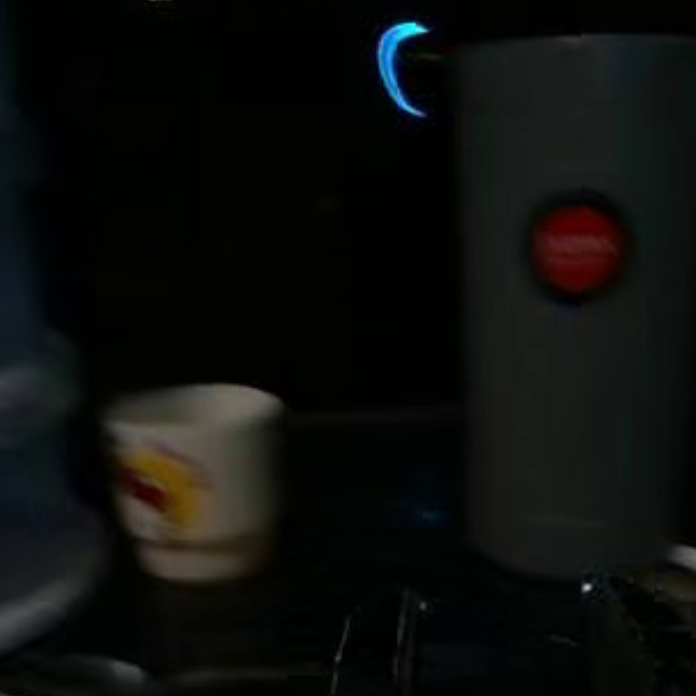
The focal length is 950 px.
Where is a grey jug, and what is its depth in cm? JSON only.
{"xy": [584, 285], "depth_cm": 41.6}
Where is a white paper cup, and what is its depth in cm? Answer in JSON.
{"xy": [194, 476], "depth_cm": 44.8}
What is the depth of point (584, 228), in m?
0.407
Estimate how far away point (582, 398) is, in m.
0.438
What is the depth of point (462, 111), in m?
0.418
